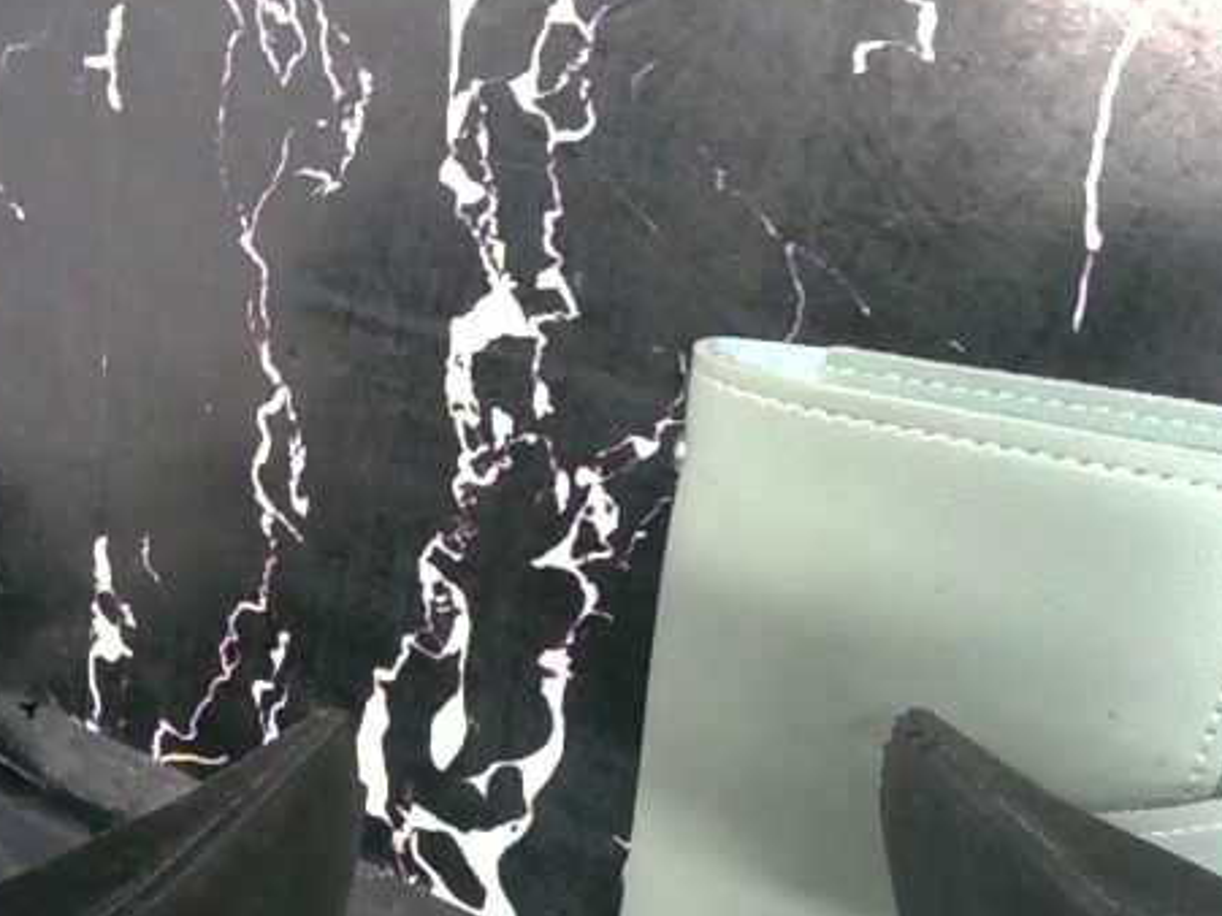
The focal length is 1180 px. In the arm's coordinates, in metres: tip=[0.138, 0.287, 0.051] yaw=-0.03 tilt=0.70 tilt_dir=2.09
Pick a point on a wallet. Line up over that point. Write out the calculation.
Wallet: at (987, 546)
Where the gripper would land: (690, 667)
Gap right in the picture ~ 0.040 m
Gap up in the picture ~ 0.023 m
Picture right, in the arm's axes = (cos(yaw), sin(yaw)) = (cos(-0.03), sin(-0.03)) = (1.000, -0.030)
Picture up, in the arm's axes = (-sin(yaw), cos(yaw)) = (0.030, 1.000)
Move = gap right * picture right + gap up * picture up = 0.040 * (1.000, -0.030) + 0.023 * (0.030, 1.000) = (0.041, 0.022) m
Goal = tip + move = (0.138, 0.287) + (0.041, 0.022) = (0.179, 0.309) m
Distance to move = sqrt(0.041**2 + 0.022**2) = 0.047 m
Lined up already (within 0.02 m)? 0.047 >= 0.02, so no
